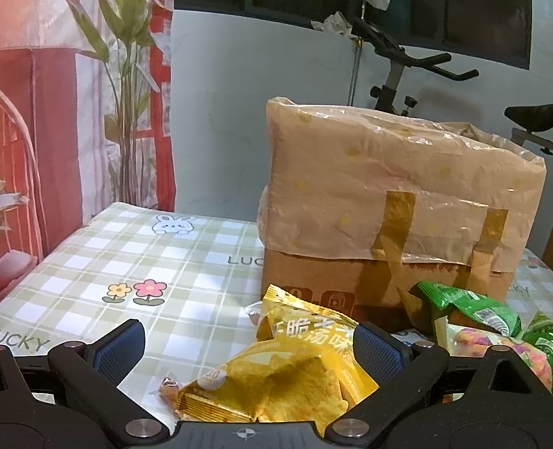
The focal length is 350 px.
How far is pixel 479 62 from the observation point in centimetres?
119.7

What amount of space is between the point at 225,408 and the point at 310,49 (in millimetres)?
1575

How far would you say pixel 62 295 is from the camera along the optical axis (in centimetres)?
36.3

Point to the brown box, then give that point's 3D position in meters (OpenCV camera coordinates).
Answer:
[395,206], at (0.106, -0.017, 0.303)

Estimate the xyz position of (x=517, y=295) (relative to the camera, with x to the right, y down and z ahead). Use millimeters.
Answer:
(382, 104, 451)

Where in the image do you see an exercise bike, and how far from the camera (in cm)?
(392, 77), 128.4 cm

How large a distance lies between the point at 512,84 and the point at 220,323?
144.2 centimetres

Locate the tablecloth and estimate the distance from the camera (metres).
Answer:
(112, 262), 0.442 metres

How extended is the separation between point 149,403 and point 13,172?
0.365m

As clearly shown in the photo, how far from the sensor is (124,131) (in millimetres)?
670

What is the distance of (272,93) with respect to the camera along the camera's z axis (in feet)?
4.591

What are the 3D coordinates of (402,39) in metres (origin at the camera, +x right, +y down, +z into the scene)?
(0.662, -0.953, 1.551)

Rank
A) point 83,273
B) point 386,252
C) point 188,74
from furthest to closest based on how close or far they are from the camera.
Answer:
point 188,74, point 83,273, point 386,252

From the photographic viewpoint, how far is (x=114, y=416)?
0.058m

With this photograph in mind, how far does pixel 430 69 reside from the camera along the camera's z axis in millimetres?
1340

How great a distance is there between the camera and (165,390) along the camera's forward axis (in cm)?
26.2

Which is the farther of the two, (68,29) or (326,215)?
(68,29)

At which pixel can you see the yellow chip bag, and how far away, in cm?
[291,370], 17.2 cm

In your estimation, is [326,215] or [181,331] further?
[181,331]

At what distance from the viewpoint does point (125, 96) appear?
0.645 metres

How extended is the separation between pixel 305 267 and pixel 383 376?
0.231 m
